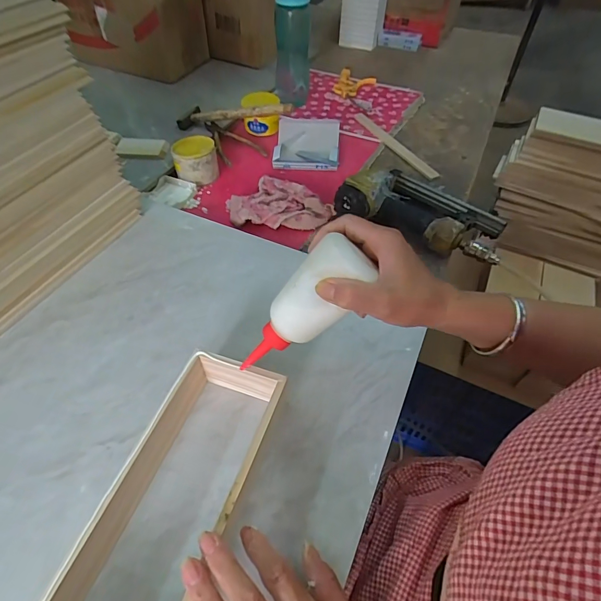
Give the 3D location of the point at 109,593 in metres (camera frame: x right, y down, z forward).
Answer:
(-0.155, 0.239, 0.310)

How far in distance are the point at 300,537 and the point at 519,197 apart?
0.806 m

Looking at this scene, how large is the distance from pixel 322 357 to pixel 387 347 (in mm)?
81

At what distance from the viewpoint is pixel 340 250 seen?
31.4 cm

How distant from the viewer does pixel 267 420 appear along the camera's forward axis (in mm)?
355

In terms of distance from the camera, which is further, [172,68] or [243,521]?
[172,68]

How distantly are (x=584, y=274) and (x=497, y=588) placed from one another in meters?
0.913

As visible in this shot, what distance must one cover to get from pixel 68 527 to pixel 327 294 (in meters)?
0.307

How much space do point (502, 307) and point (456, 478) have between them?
0.199 m

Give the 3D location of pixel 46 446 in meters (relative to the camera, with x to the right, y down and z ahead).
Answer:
(-0.257, 0.148, 0.385)

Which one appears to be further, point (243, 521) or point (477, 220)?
point (477, 220)

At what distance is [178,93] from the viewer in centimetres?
95.7

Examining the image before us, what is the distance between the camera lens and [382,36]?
1239mm

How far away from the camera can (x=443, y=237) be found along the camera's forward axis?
547 mm

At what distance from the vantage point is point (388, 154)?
779 millimetres

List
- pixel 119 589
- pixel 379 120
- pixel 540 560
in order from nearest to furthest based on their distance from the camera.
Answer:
pixel 540 560, pixel 119 589, pixel 379 120

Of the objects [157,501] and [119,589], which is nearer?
[119,589]

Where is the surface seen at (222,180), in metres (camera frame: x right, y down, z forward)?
(-0.149, -0.230, 0.728)

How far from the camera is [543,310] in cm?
33.8

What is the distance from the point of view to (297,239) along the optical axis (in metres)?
0.627

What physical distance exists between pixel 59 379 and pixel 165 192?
0.384m

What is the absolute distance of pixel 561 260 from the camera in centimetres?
88.1

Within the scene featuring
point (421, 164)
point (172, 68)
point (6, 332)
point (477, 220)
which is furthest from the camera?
point (172, 68)
